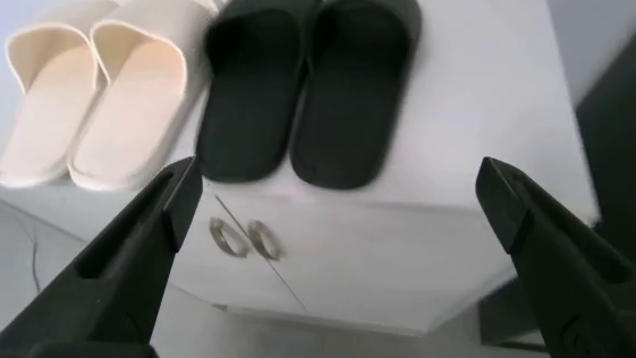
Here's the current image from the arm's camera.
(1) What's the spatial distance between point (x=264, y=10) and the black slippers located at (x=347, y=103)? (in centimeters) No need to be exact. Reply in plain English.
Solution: Taking depth into account, point (x=264, y=10) and the black slippers located at (x=347, y=103) are 12 cm apart.
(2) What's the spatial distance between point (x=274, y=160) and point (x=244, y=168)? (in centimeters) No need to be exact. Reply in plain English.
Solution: Taking depth into account, point (x=274, y=160) and point (x=244, y=168) are 3 cm apart.
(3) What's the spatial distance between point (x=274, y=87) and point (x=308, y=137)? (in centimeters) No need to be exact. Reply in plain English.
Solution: Taking depth into account, point (x=274, y=87) and point (x=308, y=137) are 6 cm apart.
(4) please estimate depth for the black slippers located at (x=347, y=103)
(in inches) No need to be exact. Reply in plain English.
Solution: Looking through the camera, the black slippers located at (x=347, y=103) is about 13 in away.
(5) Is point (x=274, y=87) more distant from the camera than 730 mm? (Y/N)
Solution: N.
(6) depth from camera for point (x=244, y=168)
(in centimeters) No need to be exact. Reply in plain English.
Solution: Measured from the camera, point (x=244, y=168) is 31 cm away.
